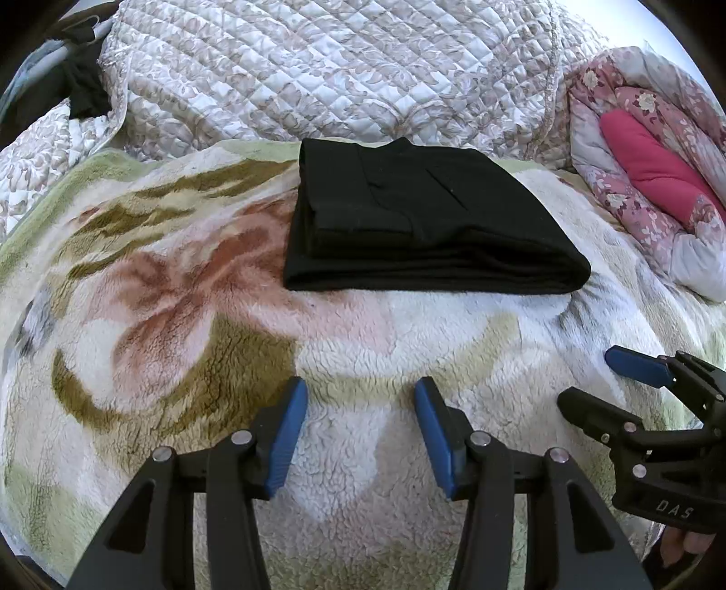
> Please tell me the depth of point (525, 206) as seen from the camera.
~18.7 cm.
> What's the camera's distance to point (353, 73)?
~30.4 cm.
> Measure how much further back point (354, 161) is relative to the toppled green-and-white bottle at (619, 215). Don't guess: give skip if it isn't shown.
skip
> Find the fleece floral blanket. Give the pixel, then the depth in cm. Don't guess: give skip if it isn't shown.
(182, 318), 14.3 cm
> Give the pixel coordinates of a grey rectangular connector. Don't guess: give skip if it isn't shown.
skip
